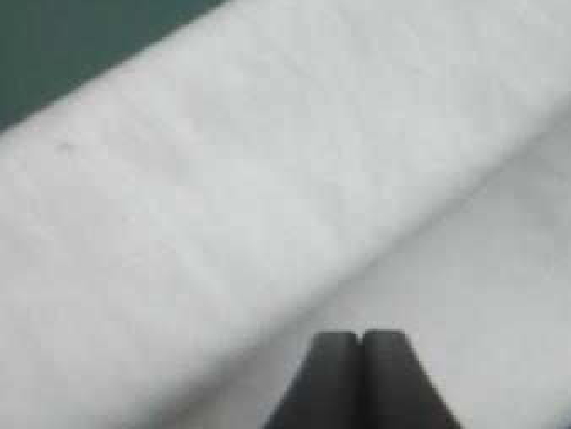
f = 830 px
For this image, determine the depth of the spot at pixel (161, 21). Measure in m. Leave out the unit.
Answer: 0.183
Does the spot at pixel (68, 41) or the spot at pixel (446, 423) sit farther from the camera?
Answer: spot at pixel (68, 41)
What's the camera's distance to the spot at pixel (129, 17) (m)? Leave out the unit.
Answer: 0.182
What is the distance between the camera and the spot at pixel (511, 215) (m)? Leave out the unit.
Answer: 0.192
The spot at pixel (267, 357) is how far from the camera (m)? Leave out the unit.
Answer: 0.176
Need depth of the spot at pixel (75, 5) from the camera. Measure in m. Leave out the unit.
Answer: 0.180
